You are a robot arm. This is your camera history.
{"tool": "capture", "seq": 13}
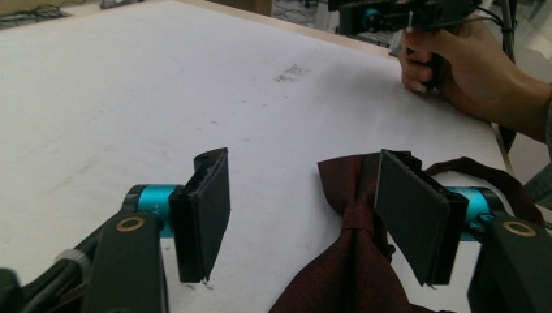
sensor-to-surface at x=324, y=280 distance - 12.3cm
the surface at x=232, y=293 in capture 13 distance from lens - 12.8cm
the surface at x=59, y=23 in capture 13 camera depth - 33.9cm
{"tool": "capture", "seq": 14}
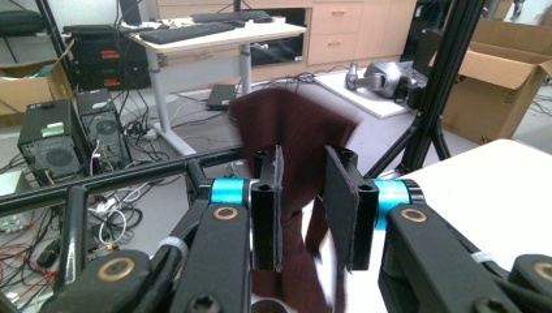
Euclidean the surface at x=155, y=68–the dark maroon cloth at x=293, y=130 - 156.2cm
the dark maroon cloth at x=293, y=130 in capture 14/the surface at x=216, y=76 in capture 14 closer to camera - the dark maroon cloth at x=293, y=130 in capture 14
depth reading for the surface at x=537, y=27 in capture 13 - 300.1cm
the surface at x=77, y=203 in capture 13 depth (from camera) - 15.3cm
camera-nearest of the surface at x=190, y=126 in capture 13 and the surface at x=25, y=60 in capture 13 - the surface at x=190, y=126 in capture 13
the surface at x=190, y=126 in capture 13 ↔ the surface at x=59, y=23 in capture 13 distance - 26.9cm
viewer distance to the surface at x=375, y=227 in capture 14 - 7.9cm
